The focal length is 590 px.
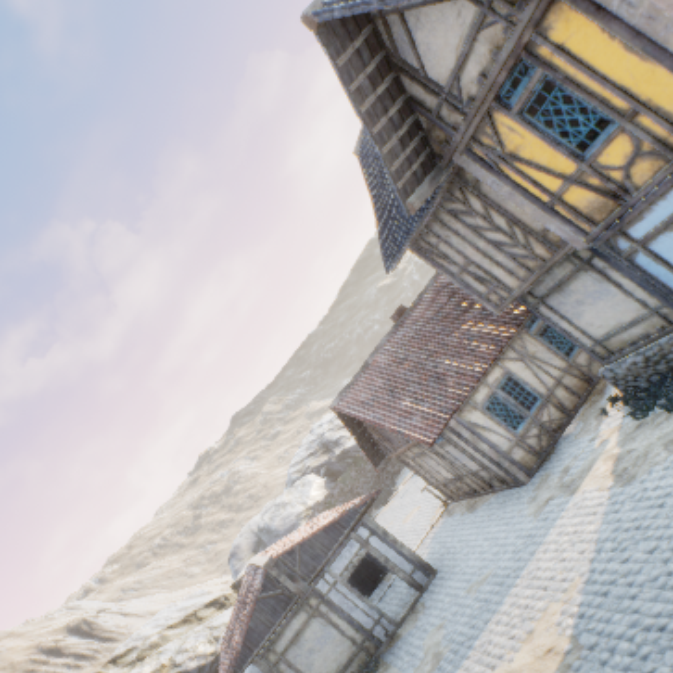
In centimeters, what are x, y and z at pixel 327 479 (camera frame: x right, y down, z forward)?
(-82, 1077, 4317)

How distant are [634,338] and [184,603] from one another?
29.3 m

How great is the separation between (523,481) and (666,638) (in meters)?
9.39

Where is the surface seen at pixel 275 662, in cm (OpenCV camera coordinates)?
(-185, 1000, 1671)

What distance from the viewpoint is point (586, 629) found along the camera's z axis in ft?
33.7

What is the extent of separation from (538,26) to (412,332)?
12615mm

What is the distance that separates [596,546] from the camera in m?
12.2

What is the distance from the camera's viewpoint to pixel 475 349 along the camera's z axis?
19.7 meters

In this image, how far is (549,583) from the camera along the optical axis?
1253 cm

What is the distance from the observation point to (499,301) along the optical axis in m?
16.3

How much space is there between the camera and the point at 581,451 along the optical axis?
16.6 metres

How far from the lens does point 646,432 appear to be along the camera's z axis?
14.3 m

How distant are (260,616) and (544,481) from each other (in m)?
9.24

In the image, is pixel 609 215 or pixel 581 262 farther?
pixel 581 262

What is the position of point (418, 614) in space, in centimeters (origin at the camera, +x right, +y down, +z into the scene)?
(244, 849, 1738)

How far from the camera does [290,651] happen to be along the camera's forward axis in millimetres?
16947

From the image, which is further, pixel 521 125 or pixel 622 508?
pixel 622 508

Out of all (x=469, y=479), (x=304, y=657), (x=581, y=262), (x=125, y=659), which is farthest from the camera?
(x=125, y=659)

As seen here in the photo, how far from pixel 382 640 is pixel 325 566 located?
9.41 feet

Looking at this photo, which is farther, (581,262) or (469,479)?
(469,479)

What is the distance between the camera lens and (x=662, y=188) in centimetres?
1028

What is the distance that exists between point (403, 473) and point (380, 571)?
14.7 m

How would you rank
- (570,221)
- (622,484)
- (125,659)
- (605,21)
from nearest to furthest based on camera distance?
(605,21) → (570,221) → (622,484) → (125,659)
